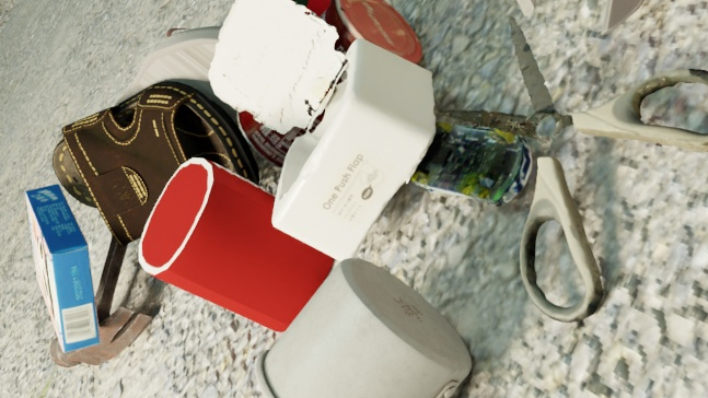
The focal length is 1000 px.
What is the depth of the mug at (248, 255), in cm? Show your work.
Opposite edges: (156, 202), (319, 286)
Physical size parallel to the image plane ≈ 12.2 cm
Size in pixels = √((319 - 156)² + (286 - 202)²) = 183 px
Depth = focal length · physical size / size in pixels = 1000 · 12.2 / 183 = 66.7 cm
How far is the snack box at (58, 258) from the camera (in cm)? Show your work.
Opposite edges: (47, 185), (80, 349)
Physical size parallel to the image plane ≈ 14.2 cm
Size in pixels = √((80 - 47)² + (349 - 185)²) = 167 px
Depth = focal length · physical size / size in pixels = 1000 · 14.2 / 167 = 85.0 cm
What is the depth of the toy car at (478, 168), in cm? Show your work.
Opposite edges: (427, 151), (530, 174)
Physical size parallel to the image plane ≈ 5.6 cm
Size in pixels = √((530 - 427)² + (174 - 151)²) = 106 px
Depth = focal length · physical size / size in pixels = 1000 · 5.6 / 106 = 52.8 cm
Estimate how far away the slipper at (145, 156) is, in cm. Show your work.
Opposite edges: (70, 195), (233, 118)
Physical size parallel to the image plane ≈ 14.4 cm
Size in pixels = √((233 - 70)² + (195 - 118)²) = 180 px
Depth = focal length · physical size / size in pixels = 1000 · 14.4 / 180 = 80.0 cm
